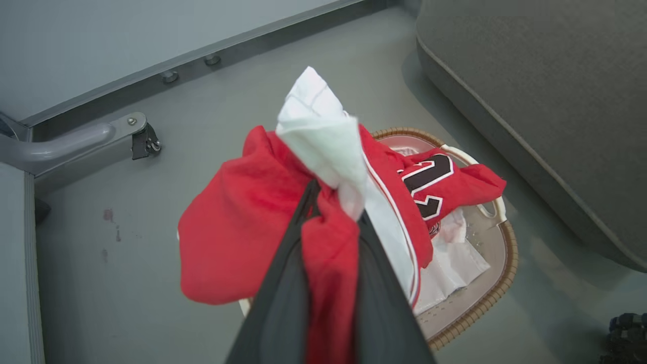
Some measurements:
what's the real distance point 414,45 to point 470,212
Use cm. approximately 48.7 centimeters
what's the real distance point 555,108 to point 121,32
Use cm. approximately 68.5 centimeters
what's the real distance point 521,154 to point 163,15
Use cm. approximately 65.8 centimeters
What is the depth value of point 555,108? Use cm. approximately 31.1 centimeters
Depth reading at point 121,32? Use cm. approximately 41.2 centimeters
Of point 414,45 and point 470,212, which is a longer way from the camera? point 414,45
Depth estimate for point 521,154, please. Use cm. approximately 38.9 centimeters
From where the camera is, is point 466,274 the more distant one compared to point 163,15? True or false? false
